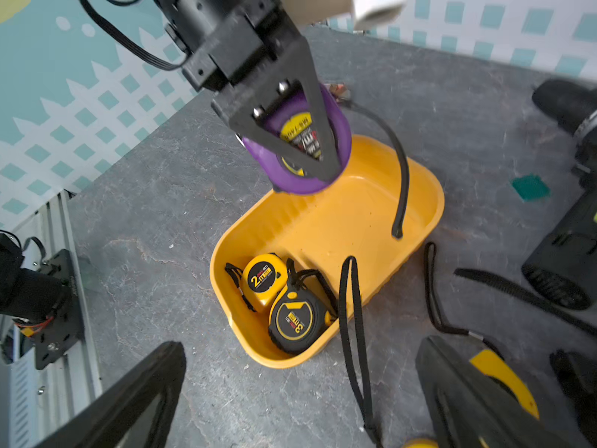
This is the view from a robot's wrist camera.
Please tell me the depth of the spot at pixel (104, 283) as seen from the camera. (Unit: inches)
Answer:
around 16.7 inches
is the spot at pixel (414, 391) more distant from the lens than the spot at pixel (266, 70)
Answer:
yes
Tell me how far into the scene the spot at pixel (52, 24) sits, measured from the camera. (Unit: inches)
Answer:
around 18.8 inches
